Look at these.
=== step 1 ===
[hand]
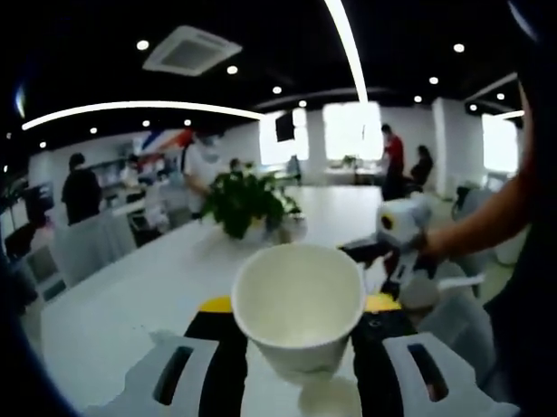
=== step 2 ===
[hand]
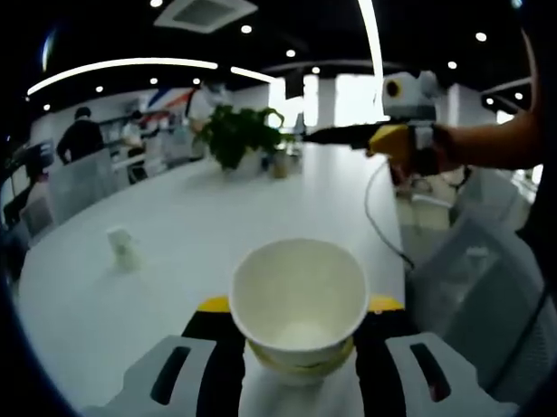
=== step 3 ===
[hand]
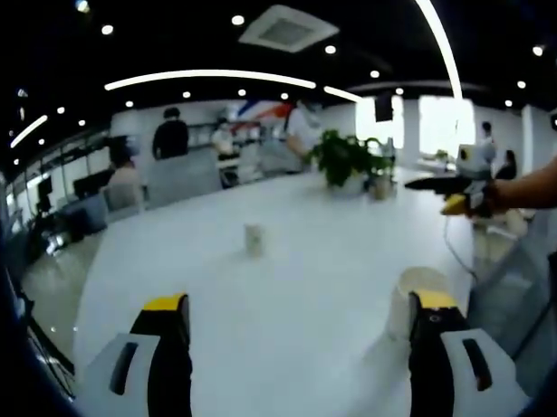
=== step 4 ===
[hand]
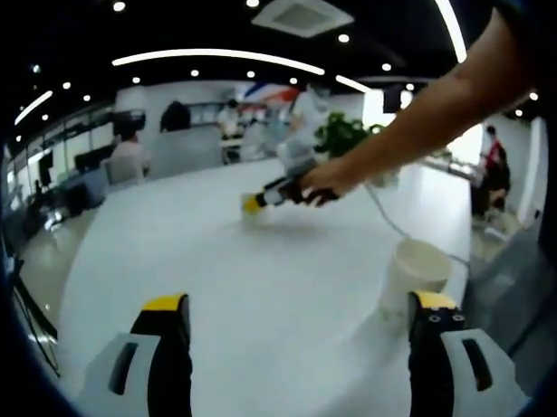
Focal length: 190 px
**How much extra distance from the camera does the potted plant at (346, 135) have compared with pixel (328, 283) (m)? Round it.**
From the viewpoint, the potted plant at (346, 135) is farther than pixel (328, 283) by approximately 0.4 m.

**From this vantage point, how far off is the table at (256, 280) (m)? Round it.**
In camera coordinates, the table at (256, 280) has a depth of 0.3 m.

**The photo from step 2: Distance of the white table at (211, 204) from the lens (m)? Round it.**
Relative to the camera, the white table at (211, 204) sits at a depth of 0.5 m.

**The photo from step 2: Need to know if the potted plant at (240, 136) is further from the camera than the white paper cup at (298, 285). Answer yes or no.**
yes

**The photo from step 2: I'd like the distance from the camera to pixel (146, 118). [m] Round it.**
The depth at pixel (146, 118) is 3.7 m.

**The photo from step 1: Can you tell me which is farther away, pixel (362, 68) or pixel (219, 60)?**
Out of pixel (362, 68) and pixel (219, 60), the one further from the camera is pixel (362, 68).

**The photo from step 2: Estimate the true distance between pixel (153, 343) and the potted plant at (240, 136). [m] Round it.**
Between pixel (153, 343) and the potted plant at (240, 136), the distance is 0.6 m.

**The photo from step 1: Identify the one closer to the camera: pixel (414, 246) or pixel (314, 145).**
Between pixel (414, 246) and pixel (314, 145), the one closer to the camera is pixel (414, 246).

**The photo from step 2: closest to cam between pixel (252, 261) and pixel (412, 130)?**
Out of pixel (252, 261) and pixel (412, 130), closest to the camera is pixel (252, 261).

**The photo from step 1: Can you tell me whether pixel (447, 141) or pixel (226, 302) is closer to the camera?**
Comparing pixel (447, 141) with pixel (226, 302), the nearer to the camera is pixel (226, 302).

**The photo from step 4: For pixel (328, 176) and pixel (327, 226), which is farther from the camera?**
Out of pixel (328, 176) and pixel (327, 226), the one further from the camera is pixel (327, 226).

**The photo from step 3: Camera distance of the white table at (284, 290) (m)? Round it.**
The estimated depth of the white table at (284, 290) from the camera is 0.3 m.

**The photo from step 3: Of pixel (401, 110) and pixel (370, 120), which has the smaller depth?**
Between pixel (401, 110) and pixel (370, 120), the one that comes first in depth is pixel (401, 110).

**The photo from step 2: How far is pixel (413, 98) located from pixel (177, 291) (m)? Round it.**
The direct distance between pixel (413, 98) and pixel (177, 291) works out to 0.4 m.

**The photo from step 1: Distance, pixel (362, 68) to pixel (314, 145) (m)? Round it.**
The direct distance between pixel (362, 68) and pixel (314, 145) works out to 2.8 m.

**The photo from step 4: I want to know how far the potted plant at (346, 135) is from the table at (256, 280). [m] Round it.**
Going straight from the potted plant at (346, 135) to the table at (256, 280) covers 0.6 m.

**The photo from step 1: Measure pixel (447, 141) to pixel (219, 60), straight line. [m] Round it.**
A straight line from pixel (447, 141) to pixel (219, 60) would be 4.7 m long.

